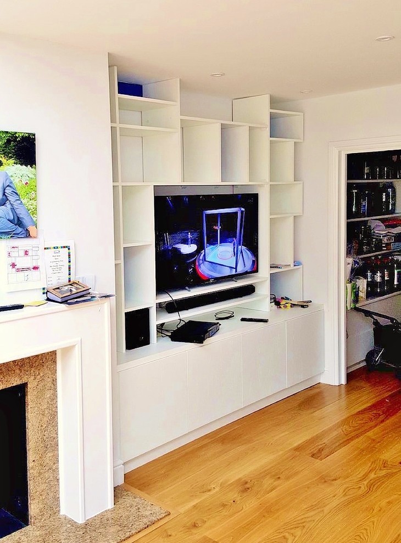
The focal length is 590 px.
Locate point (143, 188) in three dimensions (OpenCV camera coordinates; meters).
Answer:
(-0.35, -0.52, 3.65)

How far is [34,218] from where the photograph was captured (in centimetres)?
284

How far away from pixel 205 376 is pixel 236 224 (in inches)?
48.3

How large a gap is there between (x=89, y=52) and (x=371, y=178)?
3.05 meters

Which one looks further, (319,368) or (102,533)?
(319,368)

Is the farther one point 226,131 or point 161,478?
point 226,131

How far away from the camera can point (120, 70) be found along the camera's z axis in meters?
3.54

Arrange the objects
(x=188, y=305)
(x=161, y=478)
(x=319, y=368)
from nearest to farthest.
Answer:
(x=161, y=478) < (x=188, y=305) < (x=319, y=368)

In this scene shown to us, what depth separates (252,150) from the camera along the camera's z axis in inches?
180

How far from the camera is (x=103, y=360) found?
9.80 feet

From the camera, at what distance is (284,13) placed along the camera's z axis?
8.30ft

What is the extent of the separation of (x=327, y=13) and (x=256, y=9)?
32 cm

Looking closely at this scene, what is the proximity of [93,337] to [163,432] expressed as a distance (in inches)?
39.5

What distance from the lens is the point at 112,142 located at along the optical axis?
11.2ft

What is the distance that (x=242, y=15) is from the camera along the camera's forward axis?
2543mm

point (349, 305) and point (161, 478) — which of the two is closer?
point (161, 478)

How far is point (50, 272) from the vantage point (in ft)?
9.59

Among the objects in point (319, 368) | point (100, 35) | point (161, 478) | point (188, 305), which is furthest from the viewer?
point (319, 368)

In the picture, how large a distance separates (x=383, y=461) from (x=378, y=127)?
240cm

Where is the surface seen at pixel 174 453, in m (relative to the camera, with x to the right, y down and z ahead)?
(-0.16, 1.15, 3.72)

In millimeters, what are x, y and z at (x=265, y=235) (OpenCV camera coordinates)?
(510, -286, 4613)

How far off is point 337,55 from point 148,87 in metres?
1.28

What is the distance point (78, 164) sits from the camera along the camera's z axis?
3.04 meters
